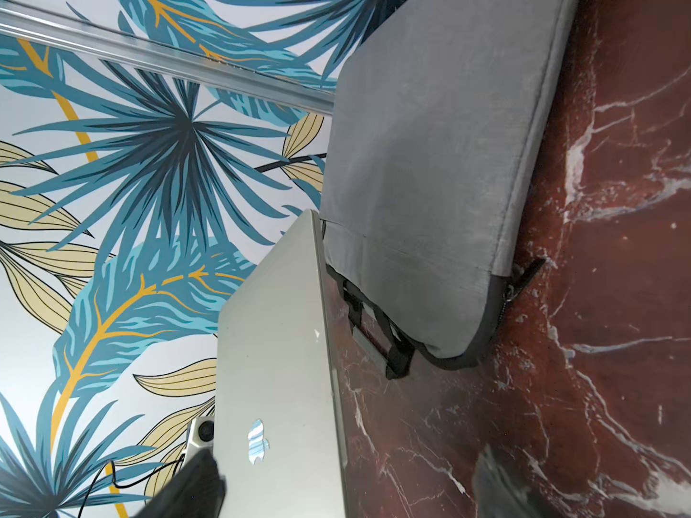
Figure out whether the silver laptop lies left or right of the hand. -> Left.
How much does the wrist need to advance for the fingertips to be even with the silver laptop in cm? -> Roughly 10 cm.
